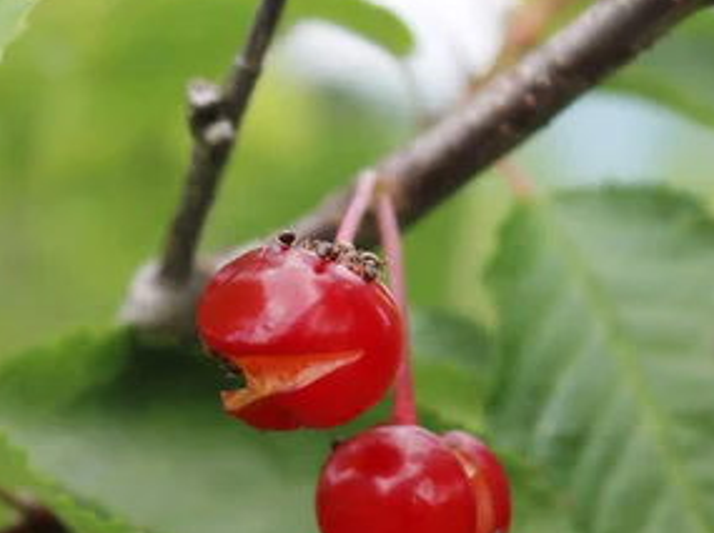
Operator: Report the longest visible dimension of the yellow-brown bruise on fruit seen at (281, 376). In centimetres, please. Digits only.
Robot: 1.3
Operator: the ripe red cherry seen at (301, 334), width
In centimetres, please. Digits only.
Robot: 1.9
Operator: I'm about to grab the yellow-brown bruise on fruit seen at (281, 376). How wide is it, in centimetres? Digits only.
Robot: 0.3
Operator: Estimate the distance that separates the ripe red cherry seen at (301, 334) and the yellow-brown bruise on fruit seen at (281, 376). In centimetres, please. Digits only.
Robot: 0.6
Operator: How much distance lies between the cherry stem seen at (402, 304) and the thin brown twig seen at (579, 46), point to point, in centimetres? Digits only.
Robot: 3.0
